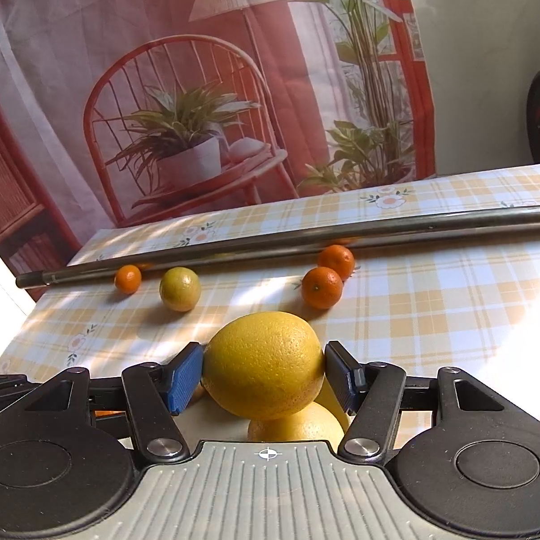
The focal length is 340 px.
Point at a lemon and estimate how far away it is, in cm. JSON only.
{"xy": [263, 367], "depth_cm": 12.3}
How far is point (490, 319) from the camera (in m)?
0.23
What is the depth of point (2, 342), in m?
1.02
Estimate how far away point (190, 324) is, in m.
0.35
